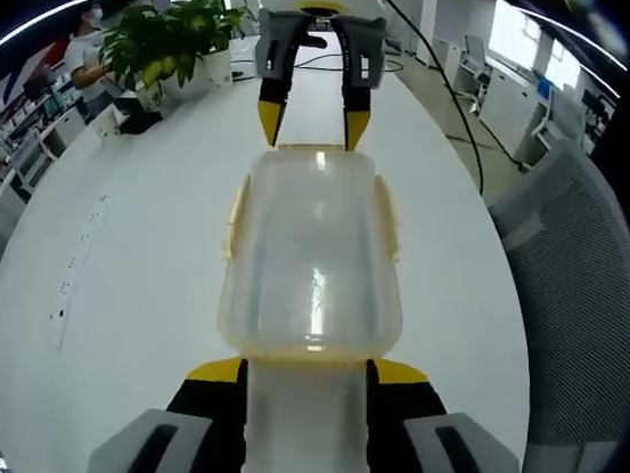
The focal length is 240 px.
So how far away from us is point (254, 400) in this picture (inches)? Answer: about 6.1 in
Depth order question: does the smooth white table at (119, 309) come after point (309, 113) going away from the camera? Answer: no
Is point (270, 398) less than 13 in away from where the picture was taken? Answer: yes
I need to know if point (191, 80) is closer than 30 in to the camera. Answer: yes
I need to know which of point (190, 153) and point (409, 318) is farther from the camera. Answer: point (190, 153)
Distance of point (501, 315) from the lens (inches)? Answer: about 7.5 in
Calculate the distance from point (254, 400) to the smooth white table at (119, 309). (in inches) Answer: about 7.1 in
